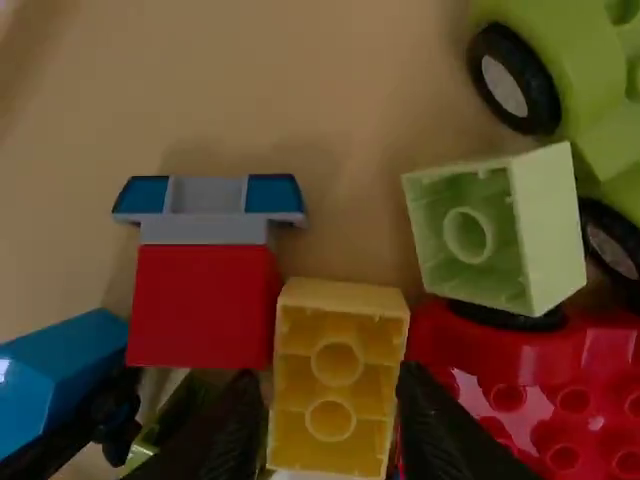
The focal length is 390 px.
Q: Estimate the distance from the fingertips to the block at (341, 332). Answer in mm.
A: 15
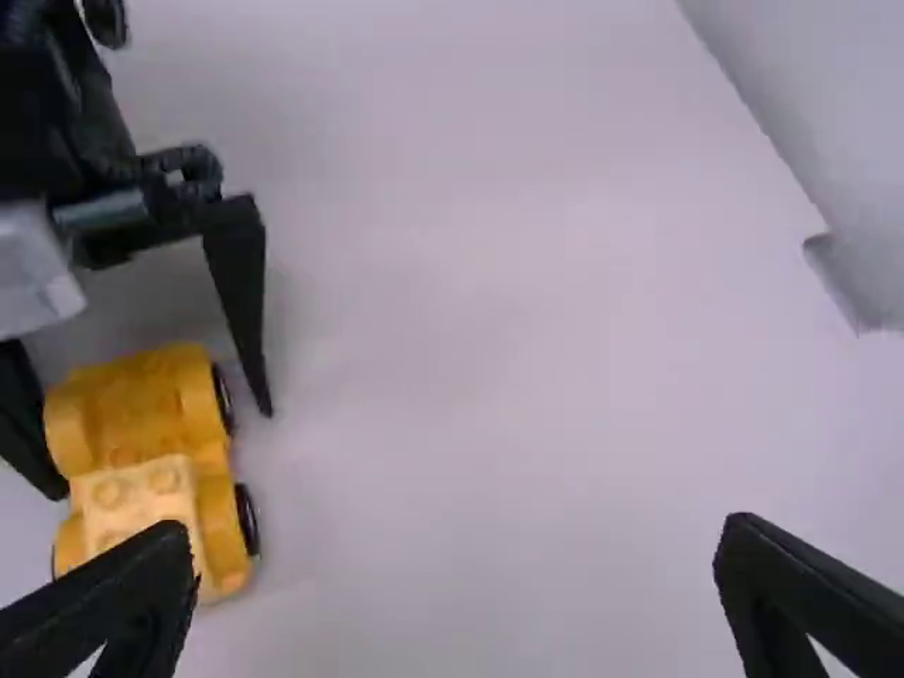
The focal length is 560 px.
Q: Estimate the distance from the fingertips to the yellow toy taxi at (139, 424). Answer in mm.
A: 154
